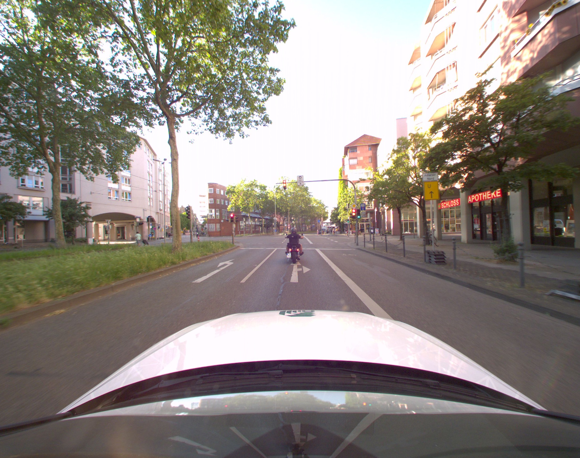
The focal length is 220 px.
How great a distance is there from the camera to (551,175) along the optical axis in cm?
758

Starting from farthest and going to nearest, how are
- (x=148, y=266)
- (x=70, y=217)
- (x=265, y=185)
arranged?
(x=265, y=185)
(x=70, y=217)
(x=148, y=266)

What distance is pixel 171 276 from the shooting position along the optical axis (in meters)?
7.34

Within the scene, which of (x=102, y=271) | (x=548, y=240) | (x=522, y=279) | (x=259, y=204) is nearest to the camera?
(x=522, y=279)

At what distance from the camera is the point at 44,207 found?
94.6 ft

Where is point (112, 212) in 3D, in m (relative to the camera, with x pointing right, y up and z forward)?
(-31.58, 2.61, 37.80)

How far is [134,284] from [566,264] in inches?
533

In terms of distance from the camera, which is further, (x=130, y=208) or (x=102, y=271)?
(x=130, y=208)

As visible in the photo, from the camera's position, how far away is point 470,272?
6367 mm

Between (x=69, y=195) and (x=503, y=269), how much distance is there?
46.7 metres

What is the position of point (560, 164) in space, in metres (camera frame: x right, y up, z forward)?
(8.27, 1.95, 6.73)

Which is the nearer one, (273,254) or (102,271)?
(102,271)

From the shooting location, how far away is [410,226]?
166 ft

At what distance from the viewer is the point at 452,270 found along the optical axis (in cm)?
691

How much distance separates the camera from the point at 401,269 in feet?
25.9

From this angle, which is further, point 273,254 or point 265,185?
point 265,185

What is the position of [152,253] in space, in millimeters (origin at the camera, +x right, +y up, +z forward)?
(-6221, -1127, 9558)

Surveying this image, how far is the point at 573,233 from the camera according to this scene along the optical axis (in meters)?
11.4

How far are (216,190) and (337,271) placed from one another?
71.7 metres

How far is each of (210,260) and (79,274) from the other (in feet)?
18.6

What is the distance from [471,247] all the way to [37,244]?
149ft

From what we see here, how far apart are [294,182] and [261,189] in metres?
44.0

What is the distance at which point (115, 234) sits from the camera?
182 feet
